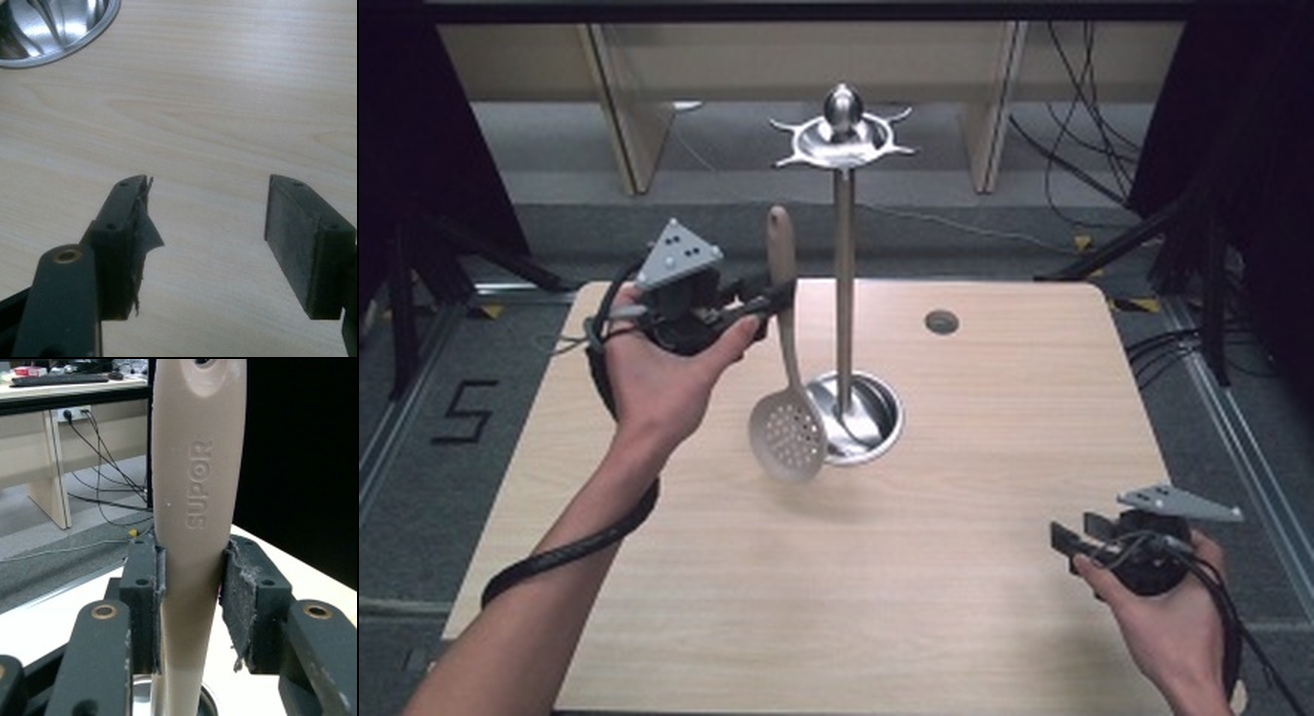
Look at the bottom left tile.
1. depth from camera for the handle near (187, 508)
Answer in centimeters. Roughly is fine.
I'd say 9 cm.
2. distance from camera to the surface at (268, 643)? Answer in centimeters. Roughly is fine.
8 cm, roughly.
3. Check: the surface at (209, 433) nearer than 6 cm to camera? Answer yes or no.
No
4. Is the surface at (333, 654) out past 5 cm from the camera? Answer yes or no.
Yes
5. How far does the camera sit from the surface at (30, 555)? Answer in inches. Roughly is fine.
Estimated at 63 in.
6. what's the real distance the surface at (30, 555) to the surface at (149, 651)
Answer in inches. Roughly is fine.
Straight line: 67 in.
